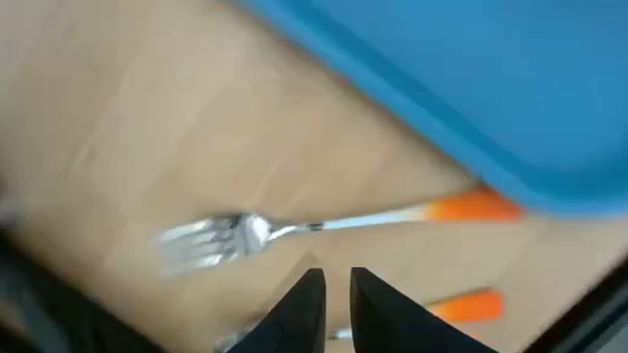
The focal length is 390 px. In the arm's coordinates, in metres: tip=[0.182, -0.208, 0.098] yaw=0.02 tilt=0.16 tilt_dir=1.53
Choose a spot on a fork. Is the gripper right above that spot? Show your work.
Fork: pixel (266, 227)
Where the gripper would land: (310, 212)
Error right in the picture ≈ -0.026 m
Error up in the picture ≈ -0.009 m
Picture right, in the arm's axes = (cos(yaw), sin(yaw)) = (cos(0.02), sin(0.02)) = (1.000, 0.020)
Picture up, in the arm's axes = (-sin(yaw), cos(yaw)) = (-0.020, 1.000)
Move = error right · picture right + error up · picture up = -0.026 · (1.000, 0.020) + (-0.009) · (-0.020, 1.000) = (-0.026, -0.010) m
New position = tip + move = (0.182, -0.208) + (-0.026, -0.010) = (0.156, -0.218) m
Length of the move = √((-0.026)² + (-0.010)²) = 0.028 m
Lined up (within 0.02 m)? 0.028 ≥ 0.02, so no
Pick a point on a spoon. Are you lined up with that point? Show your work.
Spoon: pixel (468, 307)
Where the gripper would land: (310, 212)
Error right in the picture ≈ 0.097 m
Error up in the picture ≈ -0.060 m
Picture right, in the arm's axes = (cos(yaw), sin(yaw)) = (cos(0.02), sin(0.02)) = (1.000, 0.020)
Picture up, in the arm's axes = (-sin(yaw), cos(yaw)) = (-0.020, 1.000)
Move = error right · picture right + error up · picture up = 0.097 · (1.000, 0.020) + (-0.060) · (-0.020, 1.000) = (0.098, -0.058) m
New position = tip + move = (0.182, -0.208) + (0.098, -0.058) = (0.280, -0.266) m
Length of the move = √(0.098² + (-0.058)²) = 0.114 m
Lined up (within 0.02 m)? 0.114 ≥ 0.02, so no
